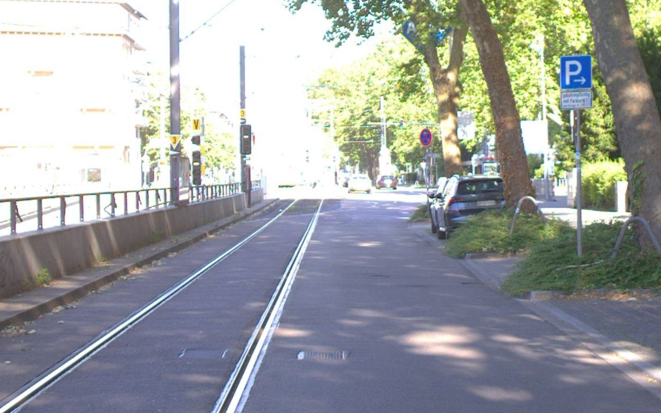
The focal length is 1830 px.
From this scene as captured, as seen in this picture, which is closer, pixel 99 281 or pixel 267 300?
pixel 267 300

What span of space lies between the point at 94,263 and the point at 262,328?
9.32 meters

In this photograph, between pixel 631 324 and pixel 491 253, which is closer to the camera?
pixel 631 324

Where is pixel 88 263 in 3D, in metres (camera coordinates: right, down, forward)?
(-3.43, 0.80, 25.98)

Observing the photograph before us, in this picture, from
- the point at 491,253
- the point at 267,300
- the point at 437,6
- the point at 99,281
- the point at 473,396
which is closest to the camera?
the point at 473,396

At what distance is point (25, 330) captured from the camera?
57.0 feet

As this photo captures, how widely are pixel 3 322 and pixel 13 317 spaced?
1.55 feet

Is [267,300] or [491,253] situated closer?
[267,300]

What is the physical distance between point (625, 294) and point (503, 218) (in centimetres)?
1329

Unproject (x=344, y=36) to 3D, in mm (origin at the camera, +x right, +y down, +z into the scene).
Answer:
(476, -5831, 62829)

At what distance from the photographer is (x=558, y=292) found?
73.5 ft

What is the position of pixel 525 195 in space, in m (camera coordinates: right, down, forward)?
(4.12, -0.23, 38.76)

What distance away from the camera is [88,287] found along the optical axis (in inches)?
879

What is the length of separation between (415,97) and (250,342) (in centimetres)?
4589

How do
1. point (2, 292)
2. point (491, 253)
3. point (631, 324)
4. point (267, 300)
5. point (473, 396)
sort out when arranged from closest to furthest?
1. point (473, 396)
2. point (631, 324)
3. point (2, 292)
4. point (267, 300)
5. point (491, 253)

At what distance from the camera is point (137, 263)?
1087 inches

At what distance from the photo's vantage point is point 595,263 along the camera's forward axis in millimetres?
22600

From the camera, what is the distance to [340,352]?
1550cm

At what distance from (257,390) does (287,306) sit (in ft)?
27.6

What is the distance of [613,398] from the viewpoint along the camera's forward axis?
1265cm

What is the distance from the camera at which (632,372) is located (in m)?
14.3

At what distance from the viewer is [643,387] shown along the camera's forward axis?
13.4 metres

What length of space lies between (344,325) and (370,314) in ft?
5.72
